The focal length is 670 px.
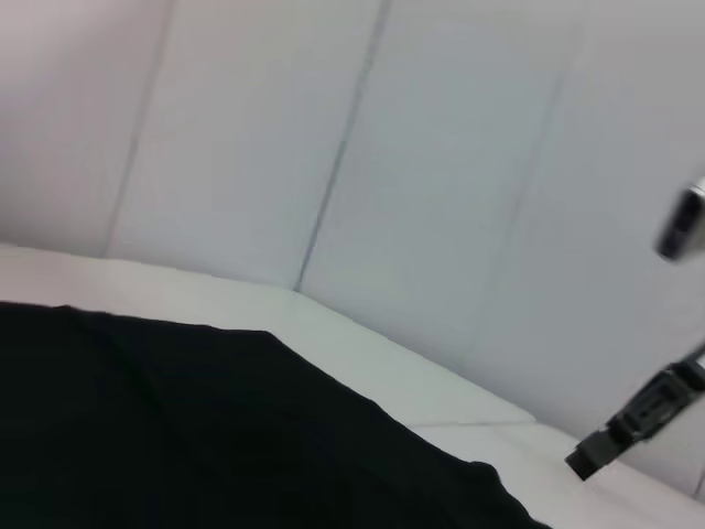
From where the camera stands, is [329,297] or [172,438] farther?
[329,297]

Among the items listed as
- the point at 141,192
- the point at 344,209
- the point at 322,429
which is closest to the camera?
the point at 322,429

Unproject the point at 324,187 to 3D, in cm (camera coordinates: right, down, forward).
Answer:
(-4.0, -16.0, 131.8)

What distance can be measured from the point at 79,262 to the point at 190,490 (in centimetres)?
63.7

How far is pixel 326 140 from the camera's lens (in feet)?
4.22

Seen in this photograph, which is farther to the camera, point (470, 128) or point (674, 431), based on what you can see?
point (470, 128)

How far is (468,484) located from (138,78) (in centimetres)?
78.8

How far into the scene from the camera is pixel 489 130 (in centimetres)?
112.7

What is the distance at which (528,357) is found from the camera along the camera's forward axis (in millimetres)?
1055

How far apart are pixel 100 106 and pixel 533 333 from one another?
0.75m

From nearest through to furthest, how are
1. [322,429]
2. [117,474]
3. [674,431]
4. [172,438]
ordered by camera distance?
[117,474], [172,438], [322,429], [674,431]

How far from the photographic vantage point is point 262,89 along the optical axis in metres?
1.18

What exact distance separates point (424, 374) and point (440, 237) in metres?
0.27

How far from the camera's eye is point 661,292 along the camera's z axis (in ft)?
3.09

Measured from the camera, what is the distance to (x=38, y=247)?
1032 mm

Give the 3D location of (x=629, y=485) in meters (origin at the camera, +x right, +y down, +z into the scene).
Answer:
(0.341, 0.259, 0.812)

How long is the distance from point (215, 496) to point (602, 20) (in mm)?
911

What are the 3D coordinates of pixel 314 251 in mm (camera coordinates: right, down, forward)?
(-61, -35, 1335)

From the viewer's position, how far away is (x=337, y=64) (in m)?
1.25

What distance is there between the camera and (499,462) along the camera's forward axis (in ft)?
2.37

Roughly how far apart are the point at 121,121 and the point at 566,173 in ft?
2.28

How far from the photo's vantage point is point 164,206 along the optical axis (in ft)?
3.75

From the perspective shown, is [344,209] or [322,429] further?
[344,209]
